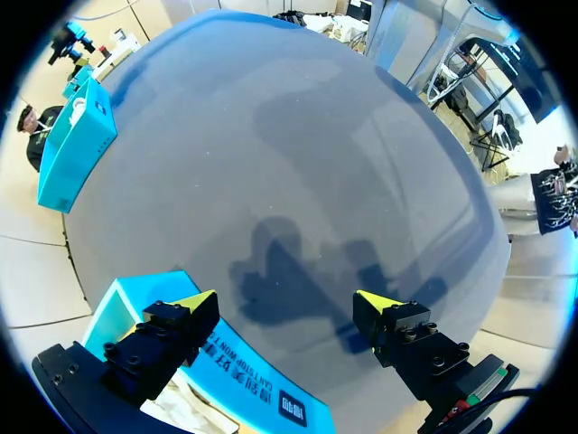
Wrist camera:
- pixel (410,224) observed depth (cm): 27.7
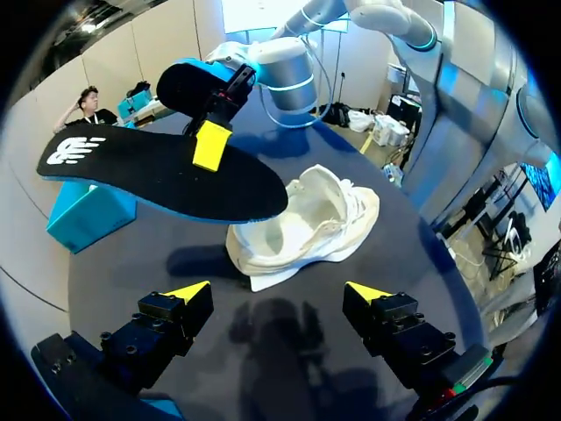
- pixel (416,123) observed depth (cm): 167.7
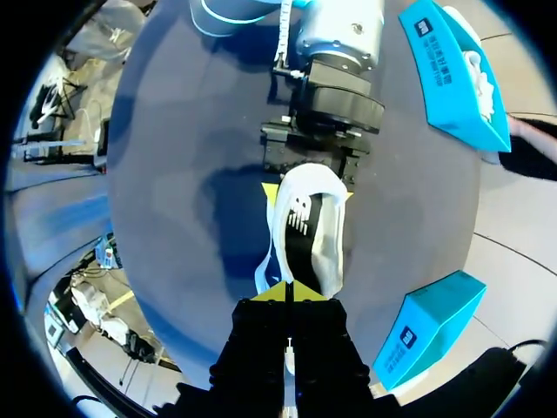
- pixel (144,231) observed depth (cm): 24.3
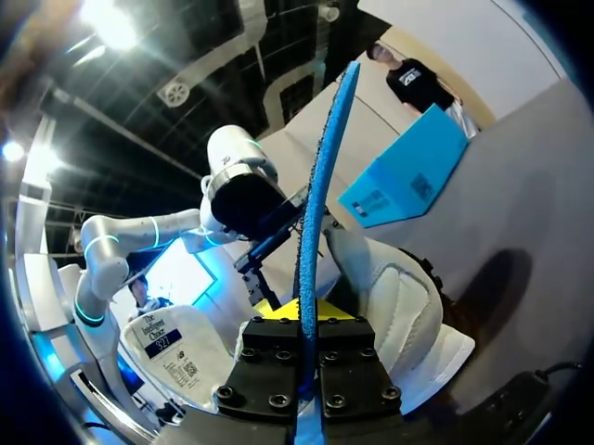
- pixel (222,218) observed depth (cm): 18.7
